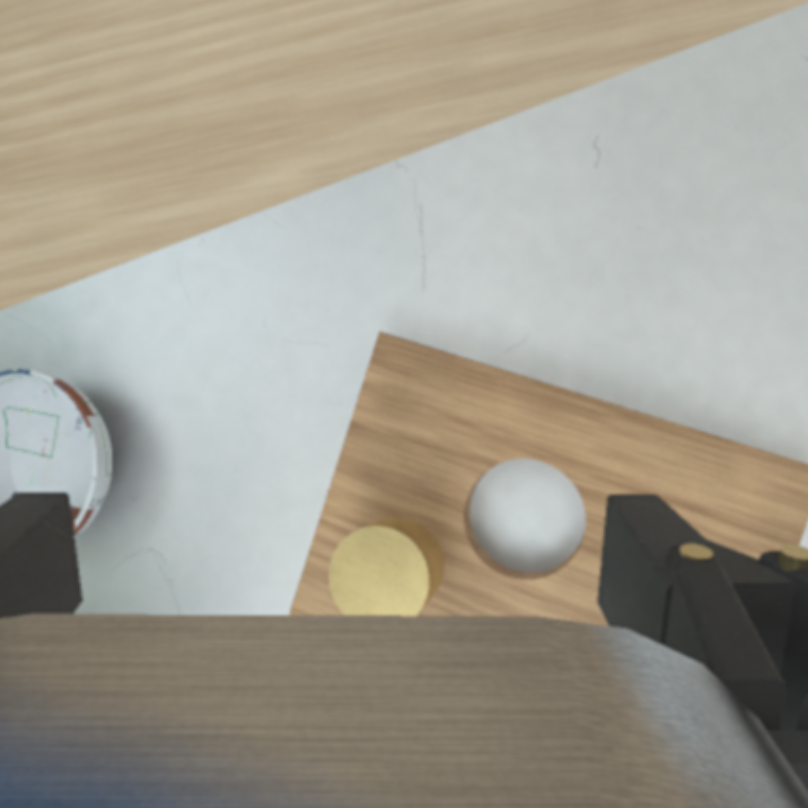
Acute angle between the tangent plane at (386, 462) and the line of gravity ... 90 deg
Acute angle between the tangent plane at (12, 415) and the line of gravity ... 48 deg
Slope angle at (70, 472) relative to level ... 0 deg
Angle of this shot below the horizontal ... 76 deg
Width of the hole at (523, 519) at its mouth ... 2in
